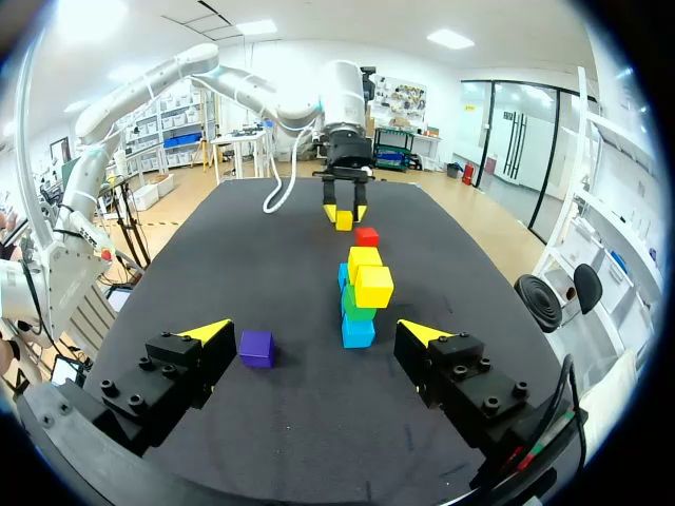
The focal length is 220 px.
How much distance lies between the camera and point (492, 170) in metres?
3.24

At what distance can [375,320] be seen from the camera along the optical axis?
0.27 meters

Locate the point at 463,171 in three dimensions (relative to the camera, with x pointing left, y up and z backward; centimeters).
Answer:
(-301.4, 158.8, -390.5)

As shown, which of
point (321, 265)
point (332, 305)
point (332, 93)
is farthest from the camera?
point (332, 93)

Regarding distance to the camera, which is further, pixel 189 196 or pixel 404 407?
pixel 189 196

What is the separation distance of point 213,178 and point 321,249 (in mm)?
3333

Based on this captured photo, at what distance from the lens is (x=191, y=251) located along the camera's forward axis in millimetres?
360

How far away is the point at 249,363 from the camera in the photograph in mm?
196

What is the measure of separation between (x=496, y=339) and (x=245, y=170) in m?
3.58

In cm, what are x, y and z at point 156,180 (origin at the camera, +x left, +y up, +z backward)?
(244.0, 94.9, -251.0)

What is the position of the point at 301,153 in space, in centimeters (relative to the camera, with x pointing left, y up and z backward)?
(40.1, 170.2, -387.7)

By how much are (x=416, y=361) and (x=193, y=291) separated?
1.009 ft

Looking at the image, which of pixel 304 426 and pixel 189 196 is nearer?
pixel 304 426

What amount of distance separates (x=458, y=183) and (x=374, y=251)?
4353mm

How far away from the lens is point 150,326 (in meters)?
0.22

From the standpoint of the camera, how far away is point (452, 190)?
126.46 inches

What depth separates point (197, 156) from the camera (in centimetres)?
372.4

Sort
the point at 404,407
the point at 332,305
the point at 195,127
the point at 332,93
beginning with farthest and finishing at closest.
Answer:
1. the point at 195,127
2. the point at 332,93
3. the point at 332,305
4. the point at 404,407

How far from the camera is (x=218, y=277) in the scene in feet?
1.02

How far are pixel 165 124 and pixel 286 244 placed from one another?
4.92 m

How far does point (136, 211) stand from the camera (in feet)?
7.09

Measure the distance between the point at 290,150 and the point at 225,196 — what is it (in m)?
3.67

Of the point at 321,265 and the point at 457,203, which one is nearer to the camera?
the point at 321,265
